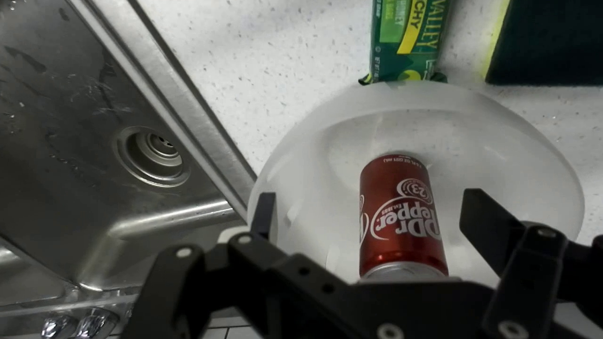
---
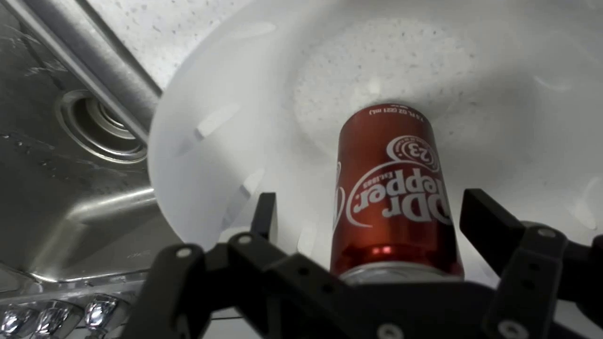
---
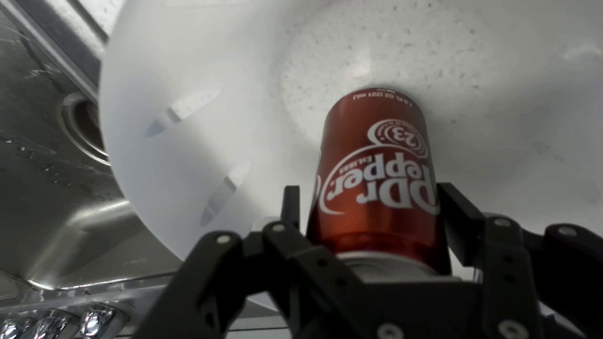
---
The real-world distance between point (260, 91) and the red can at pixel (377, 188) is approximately 94 mm.
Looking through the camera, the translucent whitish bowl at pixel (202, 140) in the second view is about 170 mm away.
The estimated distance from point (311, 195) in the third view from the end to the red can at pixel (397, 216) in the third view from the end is 99 mm.
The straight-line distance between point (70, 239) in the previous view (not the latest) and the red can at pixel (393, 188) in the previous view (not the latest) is 532 mm.
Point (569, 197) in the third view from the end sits 201 mm from the camera.
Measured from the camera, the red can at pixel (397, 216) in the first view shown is 224 mm away.
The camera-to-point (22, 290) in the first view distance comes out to 623 mm.
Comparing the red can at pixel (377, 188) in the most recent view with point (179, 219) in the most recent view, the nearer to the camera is the red can at pixel (377, 188) in the most recent view.
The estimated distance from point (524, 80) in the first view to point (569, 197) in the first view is 76 mm.
